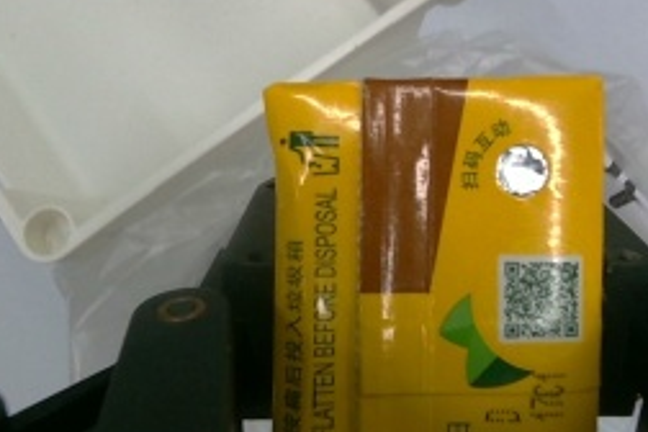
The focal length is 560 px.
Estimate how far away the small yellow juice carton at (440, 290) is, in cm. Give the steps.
True span ≈ 4.3 cm
Edges: (276, 290), (603, 290)
Span in the image = 603 - 276 = 327 px
Depth = focal length * true span / span in the image = 560 * 4.3 / 327 = 7.4 cm
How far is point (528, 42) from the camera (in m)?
0.28
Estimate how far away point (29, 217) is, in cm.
18.5
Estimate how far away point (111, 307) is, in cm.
18.6
